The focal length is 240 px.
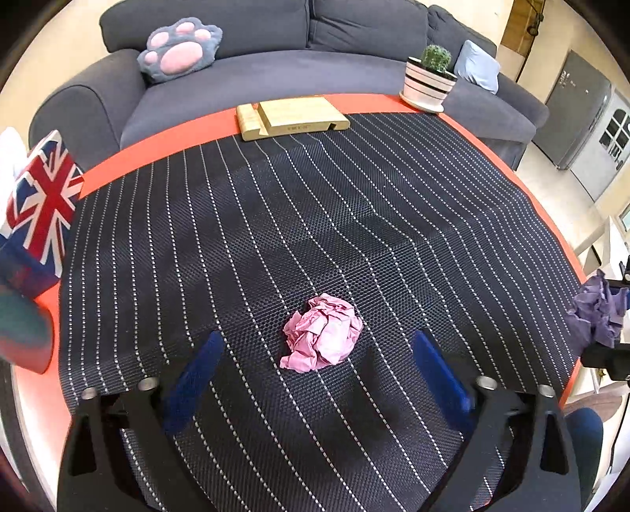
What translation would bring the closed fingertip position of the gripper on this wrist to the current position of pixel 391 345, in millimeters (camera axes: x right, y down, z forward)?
(46, 15, 11)

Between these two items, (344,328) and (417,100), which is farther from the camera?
(417,100)

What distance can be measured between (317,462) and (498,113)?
1325mm

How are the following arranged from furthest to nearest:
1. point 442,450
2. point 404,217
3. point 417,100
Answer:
point 417,100 > point 404,217 > point 442,450

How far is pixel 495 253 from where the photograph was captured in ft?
0.629

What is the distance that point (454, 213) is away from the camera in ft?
0.678

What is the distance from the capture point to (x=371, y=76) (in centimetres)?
52.8

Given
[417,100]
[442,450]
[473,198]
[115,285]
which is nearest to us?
[442,450]

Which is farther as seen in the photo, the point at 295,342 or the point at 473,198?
the point at 473,198

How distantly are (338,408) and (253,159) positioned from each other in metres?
0.221

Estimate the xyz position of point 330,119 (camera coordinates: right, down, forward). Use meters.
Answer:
(0.016, -0.173, 0.247)

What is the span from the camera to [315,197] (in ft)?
0.647

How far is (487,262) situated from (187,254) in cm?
25.4

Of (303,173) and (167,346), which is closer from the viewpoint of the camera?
(167,346)

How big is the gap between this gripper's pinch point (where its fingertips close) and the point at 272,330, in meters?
0.027

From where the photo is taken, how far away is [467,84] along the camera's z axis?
786 mm

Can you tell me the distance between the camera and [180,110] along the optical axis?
0.352 metres

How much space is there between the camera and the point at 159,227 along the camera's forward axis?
0.551ft

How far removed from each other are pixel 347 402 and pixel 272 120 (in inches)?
10.74

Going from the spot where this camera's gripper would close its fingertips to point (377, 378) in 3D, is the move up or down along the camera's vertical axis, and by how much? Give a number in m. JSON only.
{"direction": "down", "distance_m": 0.032}

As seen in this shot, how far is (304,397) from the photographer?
123 millimetres

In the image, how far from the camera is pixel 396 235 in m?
0.182

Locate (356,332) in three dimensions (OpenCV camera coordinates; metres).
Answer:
(0.020, 0.034, 0.122)

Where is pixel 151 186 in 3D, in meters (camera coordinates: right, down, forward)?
(-0.165, -0.080, 0.190)

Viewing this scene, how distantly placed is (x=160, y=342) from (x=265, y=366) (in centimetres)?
6.8

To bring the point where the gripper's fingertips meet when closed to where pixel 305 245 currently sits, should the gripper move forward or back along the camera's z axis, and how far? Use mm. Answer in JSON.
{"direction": "forward", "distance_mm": 42}

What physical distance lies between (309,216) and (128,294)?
0.153 meters
